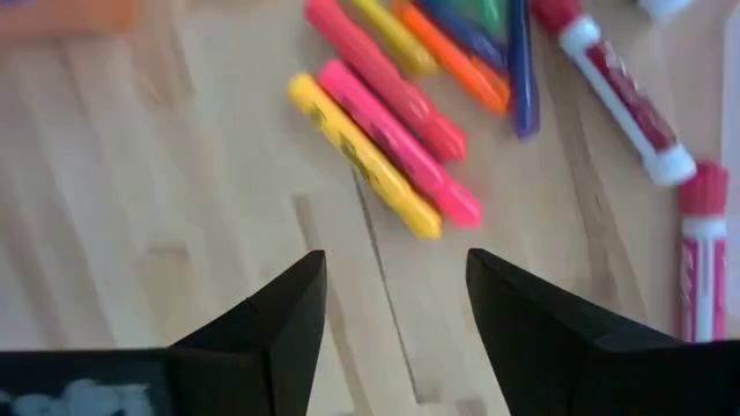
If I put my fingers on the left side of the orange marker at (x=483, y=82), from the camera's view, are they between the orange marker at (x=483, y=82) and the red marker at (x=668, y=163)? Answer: No.
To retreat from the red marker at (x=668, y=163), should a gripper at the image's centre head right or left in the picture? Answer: Left.
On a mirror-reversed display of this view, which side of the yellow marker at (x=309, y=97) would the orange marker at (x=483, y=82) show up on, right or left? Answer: Left.
